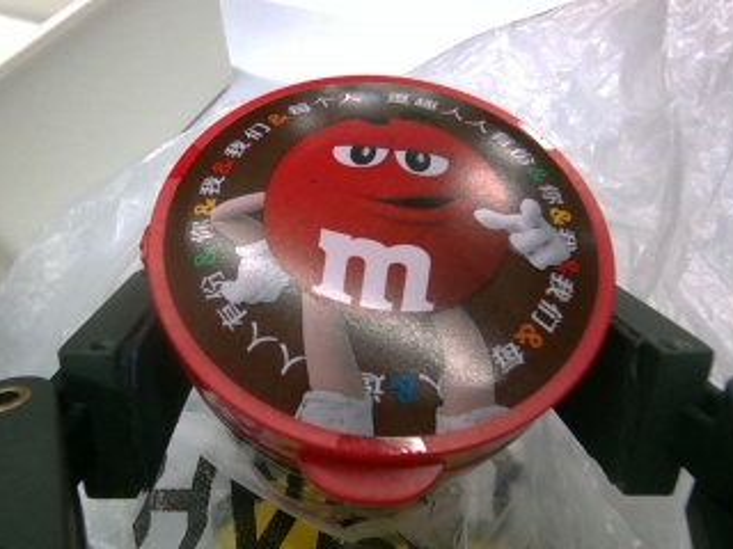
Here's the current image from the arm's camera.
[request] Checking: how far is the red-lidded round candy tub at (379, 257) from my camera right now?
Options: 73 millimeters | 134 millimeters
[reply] 73 millimeters
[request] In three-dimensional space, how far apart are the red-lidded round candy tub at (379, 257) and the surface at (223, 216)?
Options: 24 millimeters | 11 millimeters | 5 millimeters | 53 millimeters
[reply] 24 millimeters
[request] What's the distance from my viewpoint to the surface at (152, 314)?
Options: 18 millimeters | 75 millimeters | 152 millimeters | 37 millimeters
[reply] 75 millimeters
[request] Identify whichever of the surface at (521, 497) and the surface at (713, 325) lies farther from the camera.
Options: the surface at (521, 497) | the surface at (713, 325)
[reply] the surface at (713, 325)
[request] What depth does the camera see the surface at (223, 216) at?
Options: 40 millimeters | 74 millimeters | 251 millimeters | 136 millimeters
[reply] 74 millimeters
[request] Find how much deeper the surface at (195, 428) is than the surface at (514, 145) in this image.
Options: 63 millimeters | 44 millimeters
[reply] 63 millimeters
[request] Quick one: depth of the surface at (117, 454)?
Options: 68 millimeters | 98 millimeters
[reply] 68 millimeters
